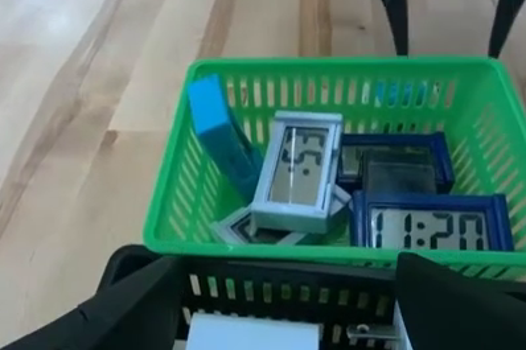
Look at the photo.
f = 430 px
**How far sideways must you move the gripper to be aligned with the blue block near (238, 159)? Answer in a sentence.**
Laterally, the blue block near (238, 159) lies away from the gripper tips by 17 millimetres to the left.

**Please give the three-axis offset from the jaws to the green basket near (416, 94). Answer in a sentence.**
In the end effector's own frame, reaching the green basket near (416, 94) takes a move of 74 millimetres to the right, 29 millimetres up and 128 millimetres forward.

